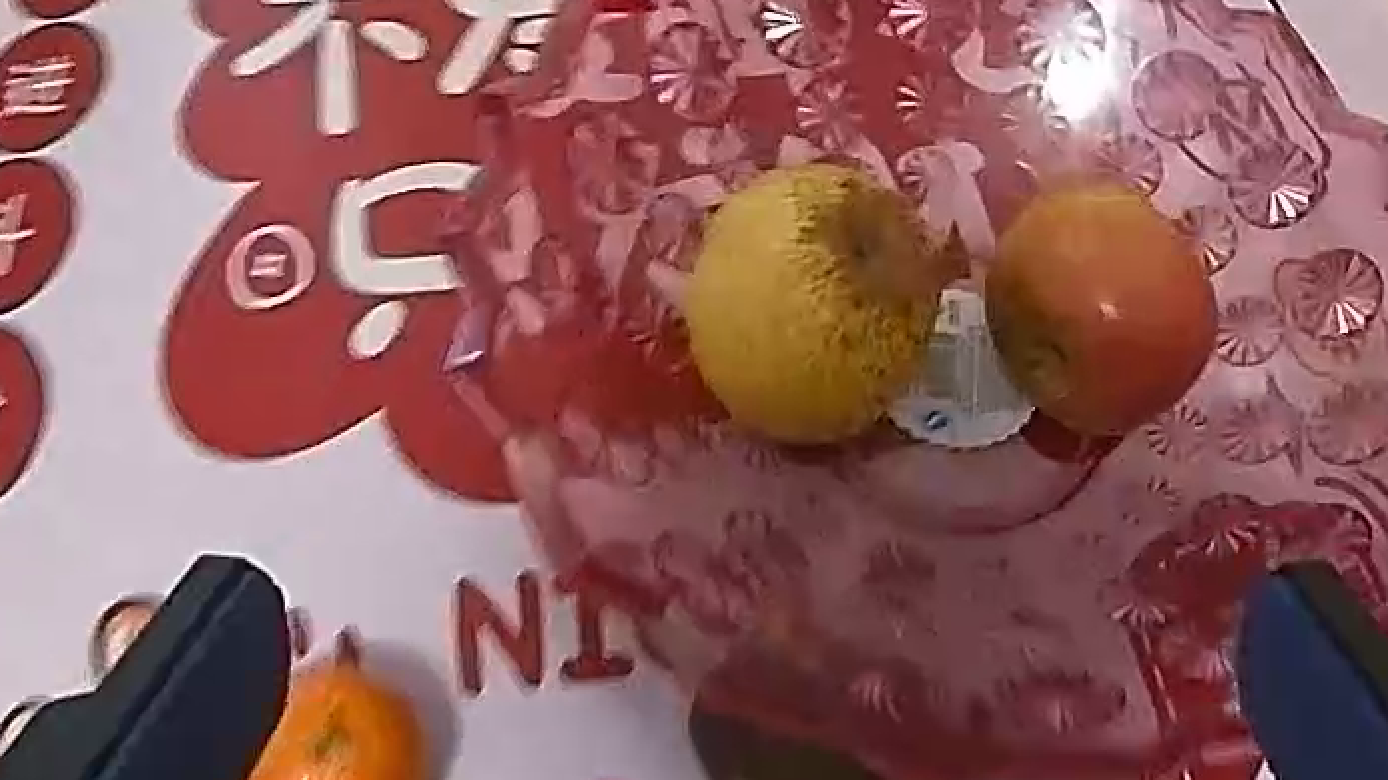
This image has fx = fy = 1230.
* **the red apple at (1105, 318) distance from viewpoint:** 297 millimeters
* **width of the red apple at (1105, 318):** 59 millimeters
